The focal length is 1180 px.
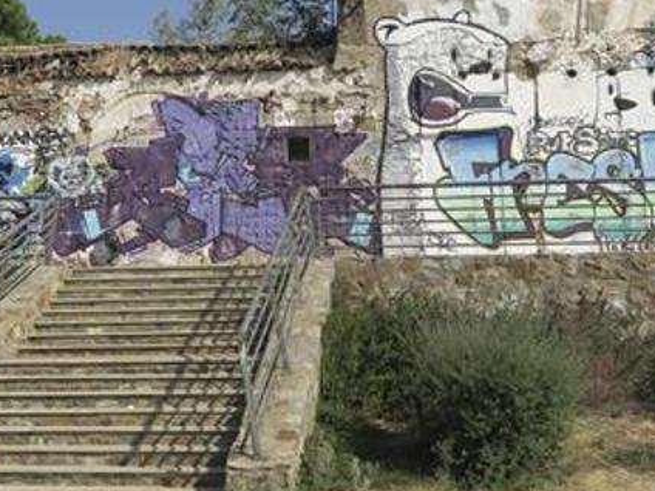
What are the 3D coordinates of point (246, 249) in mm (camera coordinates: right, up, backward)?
(-1226, -58, -17718)

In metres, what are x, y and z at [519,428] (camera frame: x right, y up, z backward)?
(1.67, -1.60, -10.47)

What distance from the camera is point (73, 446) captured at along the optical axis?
1105cm

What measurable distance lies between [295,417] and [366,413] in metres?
1.87

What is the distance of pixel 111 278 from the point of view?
1540 centimetres

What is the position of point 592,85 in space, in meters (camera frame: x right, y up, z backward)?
(3.94, 2.39, -17.82)

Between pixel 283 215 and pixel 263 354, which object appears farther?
pixel 283 215

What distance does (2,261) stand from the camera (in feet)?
49.0

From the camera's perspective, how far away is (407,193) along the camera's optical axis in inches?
685

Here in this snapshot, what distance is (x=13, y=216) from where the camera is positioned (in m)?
17.9

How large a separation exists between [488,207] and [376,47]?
10.0 ft

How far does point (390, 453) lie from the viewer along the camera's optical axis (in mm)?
11419

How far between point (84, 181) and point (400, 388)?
7.79 meters

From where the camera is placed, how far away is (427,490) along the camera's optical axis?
10202mm

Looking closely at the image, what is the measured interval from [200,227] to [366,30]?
3.98 m

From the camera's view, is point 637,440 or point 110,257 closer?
point 637,440

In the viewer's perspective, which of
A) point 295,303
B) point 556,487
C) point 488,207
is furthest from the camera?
point 488,207

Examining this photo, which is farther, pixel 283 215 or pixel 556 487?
pixel 283 215

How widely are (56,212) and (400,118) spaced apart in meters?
5.39

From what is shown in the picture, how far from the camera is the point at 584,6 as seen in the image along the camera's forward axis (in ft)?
59.2

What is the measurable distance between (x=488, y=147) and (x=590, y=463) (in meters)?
7.58

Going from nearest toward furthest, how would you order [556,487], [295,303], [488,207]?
[556,487], [295,303], [488,207]

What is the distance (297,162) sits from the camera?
18.0 meters
